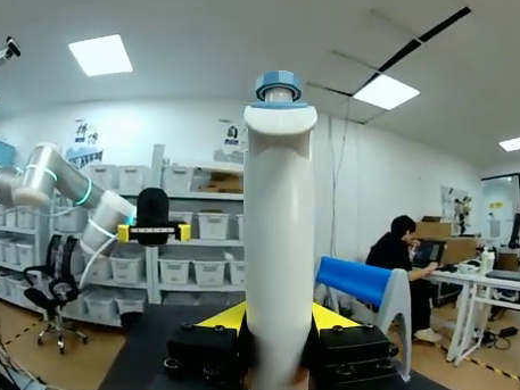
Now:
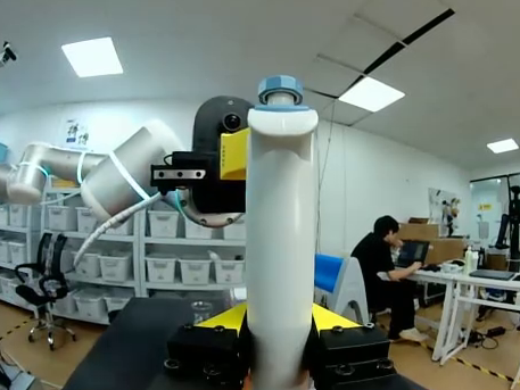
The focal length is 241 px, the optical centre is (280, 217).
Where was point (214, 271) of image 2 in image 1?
[229, 272]
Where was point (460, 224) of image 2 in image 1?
[472, 223]
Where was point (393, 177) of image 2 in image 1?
[406, 176]
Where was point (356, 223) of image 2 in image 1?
[370, 222]
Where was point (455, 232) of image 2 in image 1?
[467, 231]
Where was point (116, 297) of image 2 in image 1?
[129, 299]
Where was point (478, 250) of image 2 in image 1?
[492, 250]
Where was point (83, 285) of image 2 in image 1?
[94, 287]
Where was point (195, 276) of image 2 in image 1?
[209, 277]
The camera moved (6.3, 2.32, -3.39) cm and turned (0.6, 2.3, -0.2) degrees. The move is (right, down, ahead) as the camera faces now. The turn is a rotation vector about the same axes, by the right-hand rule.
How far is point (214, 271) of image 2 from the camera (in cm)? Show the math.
In image 1: (229, 272)
Lens distortion: small
Corrected for the turn = (229, 272) rotated by (-0.6, -2.3, 0.2) degrees = (218, 275)
Shift in x = 218 - 214 = 4 px, too small to triangulate
Depth by eye: about 218.8 cm
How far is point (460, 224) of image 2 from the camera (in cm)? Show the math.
In image 1: (472, 223)
Lens distortion: too large to triangulate
Depth by eye: about 428.3 cm
